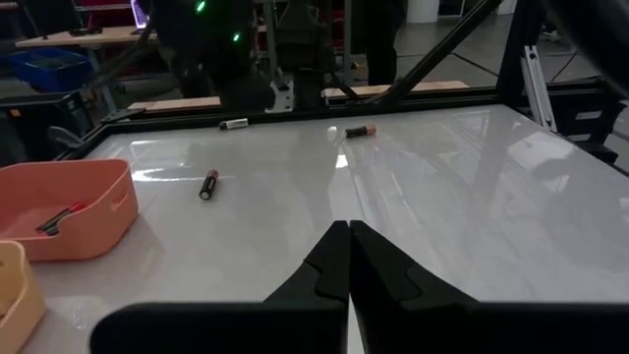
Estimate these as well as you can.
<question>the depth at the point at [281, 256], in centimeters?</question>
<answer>29.4cm</answer>
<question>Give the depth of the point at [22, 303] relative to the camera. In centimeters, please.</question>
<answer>22.2cm</answer>
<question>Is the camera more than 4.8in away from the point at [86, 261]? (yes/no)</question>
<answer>yes</answer>
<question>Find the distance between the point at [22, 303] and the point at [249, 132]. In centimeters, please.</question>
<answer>36.5cm</answer>
